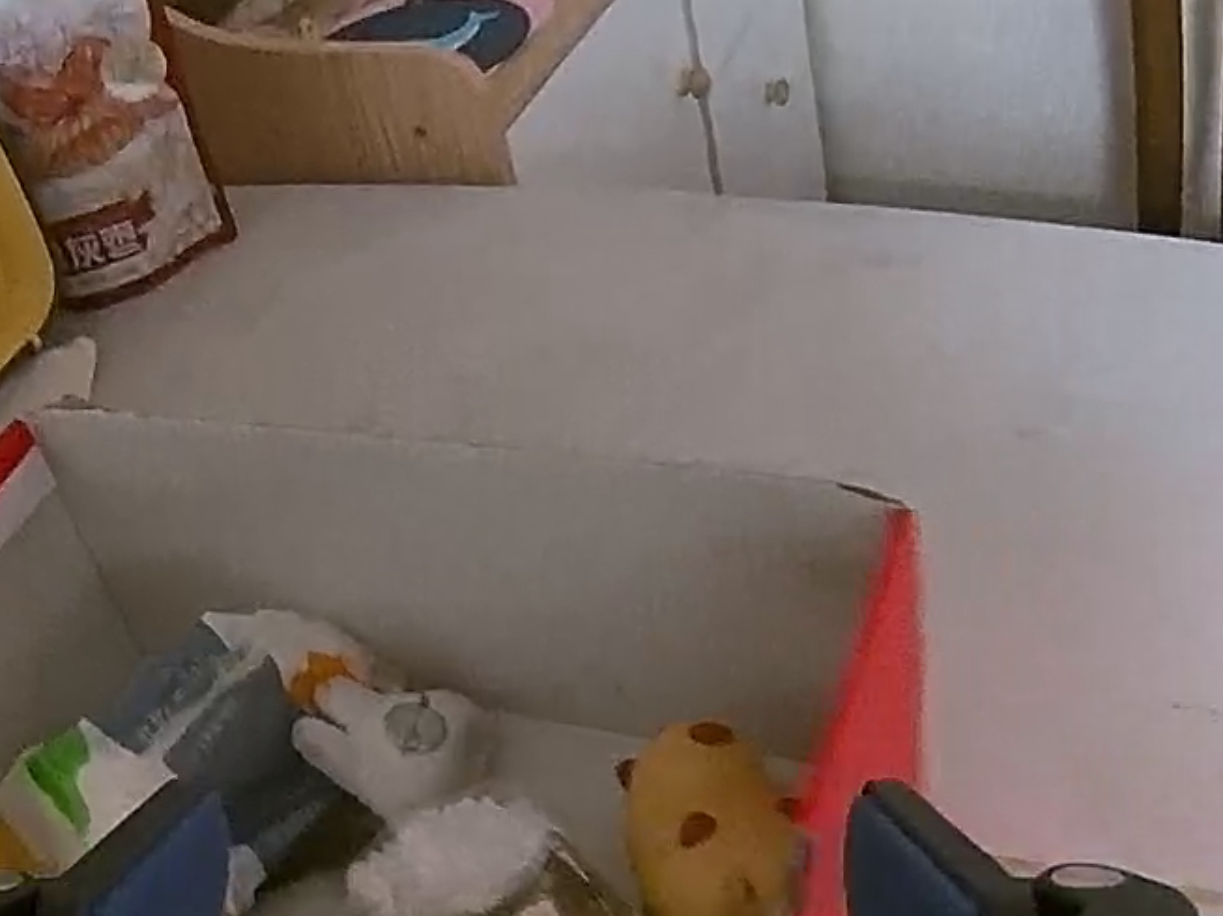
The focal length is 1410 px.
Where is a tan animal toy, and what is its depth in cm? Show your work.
Location: (713, 842)
Edge pixels: (644, 901), (780, 799)
Size in the image = √((780 - 644)² + (901 - 799)²) = 170 px
Physical size ≈ 4.1 cm
Depth = focal length × physical size / size in the image = 1410 × 4.1 / 170 = 34.0 cm
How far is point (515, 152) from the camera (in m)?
0.709
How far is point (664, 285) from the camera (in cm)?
58.9
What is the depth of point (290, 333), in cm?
62.7
